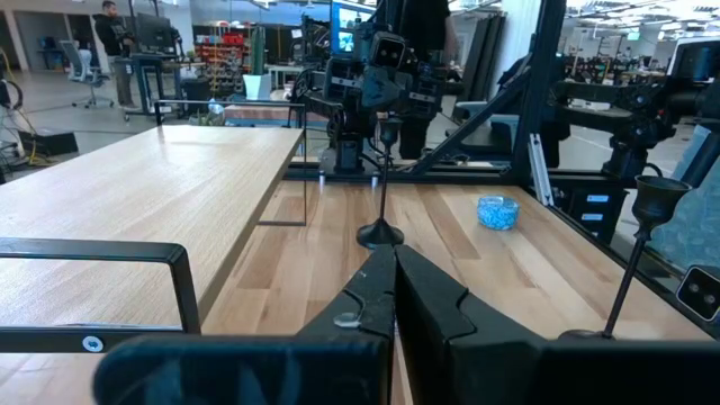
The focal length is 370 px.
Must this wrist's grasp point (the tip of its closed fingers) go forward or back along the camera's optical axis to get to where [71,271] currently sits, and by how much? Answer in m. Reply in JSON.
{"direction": "forward", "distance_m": 0.063}

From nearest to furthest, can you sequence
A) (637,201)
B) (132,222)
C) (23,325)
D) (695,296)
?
(23,325)
(132,222)
(637,201)
(695,296)

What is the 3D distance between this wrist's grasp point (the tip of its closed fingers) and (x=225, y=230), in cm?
14.6

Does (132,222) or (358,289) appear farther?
(132,222)

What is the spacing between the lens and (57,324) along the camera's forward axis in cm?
14.0

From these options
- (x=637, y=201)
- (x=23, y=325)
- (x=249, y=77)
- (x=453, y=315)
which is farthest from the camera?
(x=249, y=77)

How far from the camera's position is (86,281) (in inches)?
6.53

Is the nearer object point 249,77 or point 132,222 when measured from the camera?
point 132,222

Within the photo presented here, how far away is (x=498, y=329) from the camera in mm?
61

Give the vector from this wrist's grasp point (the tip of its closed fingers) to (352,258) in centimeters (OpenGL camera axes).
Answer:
(-2.3, -5.0, -37.7)

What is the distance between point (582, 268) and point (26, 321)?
1.779ft

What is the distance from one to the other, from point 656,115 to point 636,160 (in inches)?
4.70

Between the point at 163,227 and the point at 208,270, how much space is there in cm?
6.3

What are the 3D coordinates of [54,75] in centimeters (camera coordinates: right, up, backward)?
(-343.6, 145.2, -403.0)

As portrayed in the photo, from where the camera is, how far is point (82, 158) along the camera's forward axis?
1.143ft

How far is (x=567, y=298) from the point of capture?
41.4 centimetres

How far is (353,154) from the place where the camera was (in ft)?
2.478

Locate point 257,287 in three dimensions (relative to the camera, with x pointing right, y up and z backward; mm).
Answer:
(-121, -93, -417)

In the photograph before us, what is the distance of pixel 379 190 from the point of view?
28.96 inches

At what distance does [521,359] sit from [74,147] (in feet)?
13.753

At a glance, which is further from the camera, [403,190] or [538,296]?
[403,190]

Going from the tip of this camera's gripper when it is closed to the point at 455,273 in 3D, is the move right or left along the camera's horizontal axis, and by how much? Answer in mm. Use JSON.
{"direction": "right", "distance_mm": 106}

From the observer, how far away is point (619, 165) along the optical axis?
82.6cm

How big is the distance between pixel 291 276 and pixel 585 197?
0.702 meters

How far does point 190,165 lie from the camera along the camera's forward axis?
0.339 m

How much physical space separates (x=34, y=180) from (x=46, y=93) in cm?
489.6

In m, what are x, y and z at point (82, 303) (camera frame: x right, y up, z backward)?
(-0.117, -0.041, -0.151)
